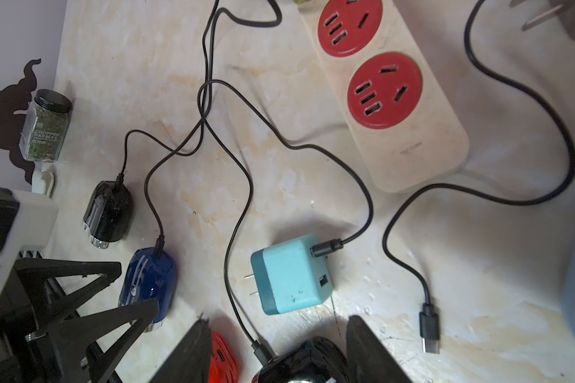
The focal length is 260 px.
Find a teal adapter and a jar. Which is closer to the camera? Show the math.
Teal adapter: at (291, 274), depth ≈ 16.7 cm
Jar: at (48, 113), depth ≈ 40.2 cm
Depths: 16.7 < 40.2
Closer to the camera: teal adapter
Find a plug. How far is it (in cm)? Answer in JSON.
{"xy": [429, 317], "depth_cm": 14.3}
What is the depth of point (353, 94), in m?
0.144
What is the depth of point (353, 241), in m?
0.172
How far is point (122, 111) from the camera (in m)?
0.336
